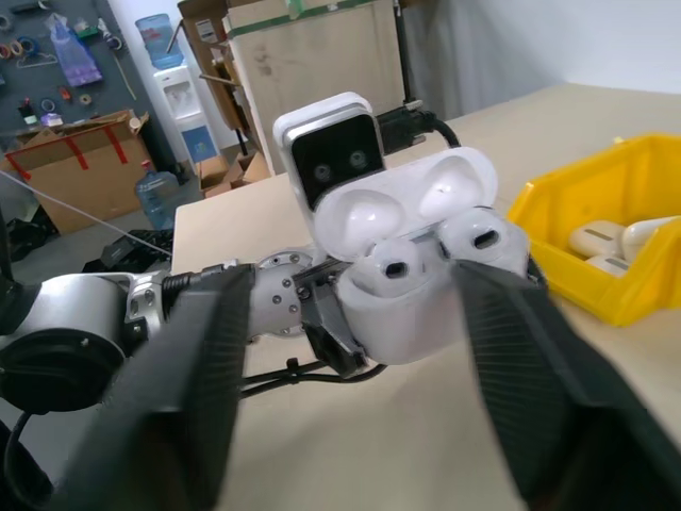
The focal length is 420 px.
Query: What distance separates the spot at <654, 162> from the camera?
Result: 387 mm.
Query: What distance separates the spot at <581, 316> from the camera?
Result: 309 mm.
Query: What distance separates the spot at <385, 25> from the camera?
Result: 1227 mm.
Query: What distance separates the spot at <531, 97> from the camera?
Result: 852 mm.
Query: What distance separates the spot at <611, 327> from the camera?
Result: 294 mm.
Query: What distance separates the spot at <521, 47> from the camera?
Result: 951 mm.
